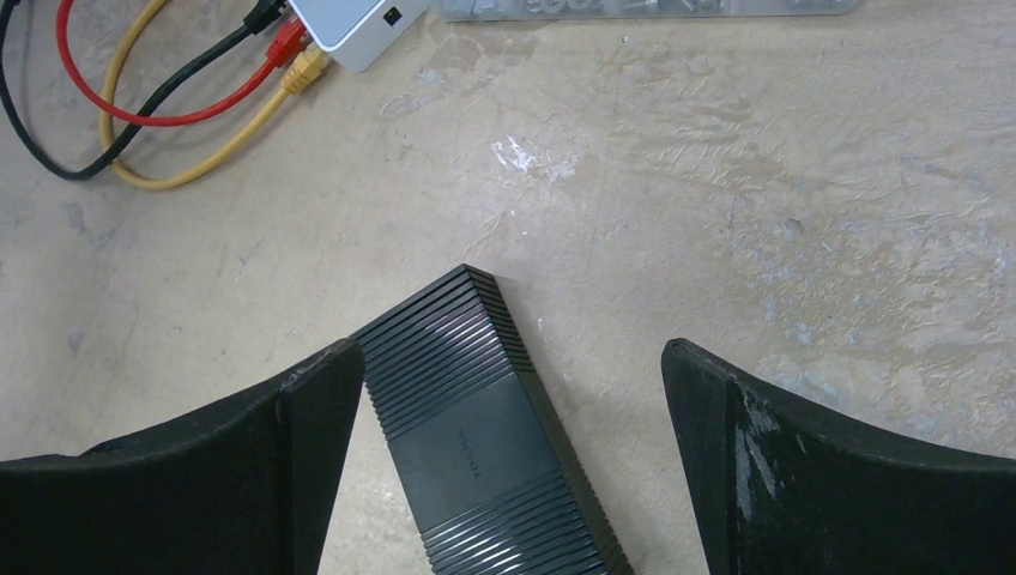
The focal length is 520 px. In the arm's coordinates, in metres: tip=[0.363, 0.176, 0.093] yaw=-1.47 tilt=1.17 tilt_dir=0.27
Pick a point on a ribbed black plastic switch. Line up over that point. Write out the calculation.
Ribbed black plastic switch: at (509, 518)
Spot straight below the gripper: (581, 412)
Gap right in the image: about -0.022 m
Gap up in the image: about -0.040 m
Image right, in the arm's axes = (cos(yaw), sin(yaw)) = (cos(-1.47), sin(-1.47)) = (0.101, -0.995)
Image up, in the arm's axes = (-sin(yaw), cos(yaw)) = (0.995, 0.101)
Move = gap right * image right + gap up * image up = -0.022 * (0.101, -0.995) + (-0.040) * (0.995, 0.101) = (-0.042, 0.018) m
Goal = tip + move = (0.363, 0.176) + (-0.042, 0.018) = (0.321, 0.194) m
Length of the move = sqrt((-0.042)^2 + 0.018^2) = 0.046 m
Already lined up (within 0.02 m)? 0.046 >= 0.02, so no
